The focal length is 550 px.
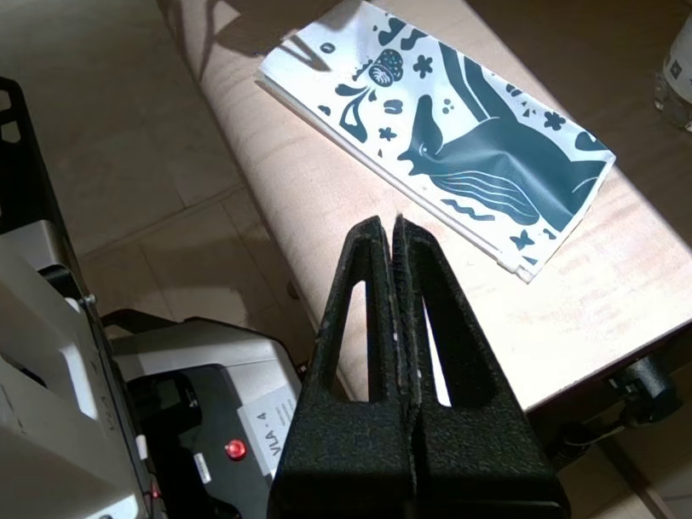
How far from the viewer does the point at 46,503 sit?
0.32m

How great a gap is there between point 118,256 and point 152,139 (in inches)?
13.22

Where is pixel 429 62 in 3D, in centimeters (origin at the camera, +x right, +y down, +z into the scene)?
(6.0, -14.2, 39.2)

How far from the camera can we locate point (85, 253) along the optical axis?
48.83 inches

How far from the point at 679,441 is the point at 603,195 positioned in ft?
2.01

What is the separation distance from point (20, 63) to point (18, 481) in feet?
5.37

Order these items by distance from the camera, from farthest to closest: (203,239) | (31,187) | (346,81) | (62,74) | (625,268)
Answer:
(62,74), (203,239), (31,187), (346,81), (625,268)

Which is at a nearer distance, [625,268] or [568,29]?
[625,268]

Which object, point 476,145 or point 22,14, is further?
point 22,14

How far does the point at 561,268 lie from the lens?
316 millimetres

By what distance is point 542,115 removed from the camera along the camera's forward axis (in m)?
0.37

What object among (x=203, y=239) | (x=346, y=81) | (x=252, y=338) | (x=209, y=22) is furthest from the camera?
(x=203, y=239)

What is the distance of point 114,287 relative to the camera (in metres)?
1.19

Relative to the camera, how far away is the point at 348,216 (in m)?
0.34

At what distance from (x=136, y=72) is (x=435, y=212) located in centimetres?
141.0

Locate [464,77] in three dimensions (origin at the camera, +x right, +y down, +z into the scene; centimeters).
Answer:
(8.4, -12.9, 38.4)

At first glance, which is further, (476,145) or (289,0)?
(289,0)

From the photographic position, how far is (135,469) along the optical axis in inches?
16.53

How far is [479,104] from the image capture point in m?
0.37

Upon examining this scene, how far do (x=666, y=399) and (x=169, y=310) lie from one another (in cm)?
101.3

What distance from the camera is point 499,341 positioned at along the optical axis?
0.975ft

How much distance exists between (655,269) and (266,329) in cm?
89.3

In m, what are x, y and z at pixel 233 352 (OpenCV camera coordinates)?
(-0.172, 0.140, 0.829)
